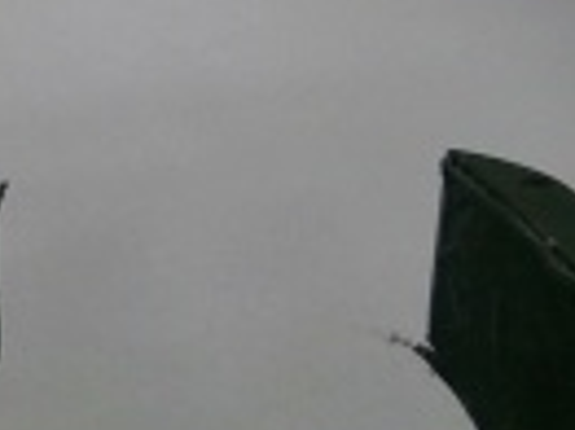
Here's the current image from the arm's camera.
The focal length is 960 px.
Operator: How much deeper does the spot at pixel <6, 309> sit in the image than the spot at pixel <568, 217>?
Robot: 2.5 inches.
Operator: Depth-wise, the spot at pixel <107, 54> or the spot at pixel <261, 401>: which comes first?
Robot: The spot at pixel <261, 401>.
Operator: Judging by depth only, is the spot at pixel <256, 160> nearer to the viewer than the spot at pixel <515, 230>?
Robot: No.
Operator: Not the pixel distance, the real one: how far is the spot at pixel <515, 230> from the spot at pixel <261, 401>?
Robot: 2.8 inches.
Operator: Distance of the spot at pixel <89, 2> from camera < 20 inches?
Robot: Yes.
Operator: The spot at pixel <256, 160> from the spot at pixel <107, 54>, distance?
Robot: 1.6 inches.
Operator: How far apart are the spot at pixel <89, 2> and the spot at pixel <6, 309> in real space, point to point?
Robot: 3.0 inches.
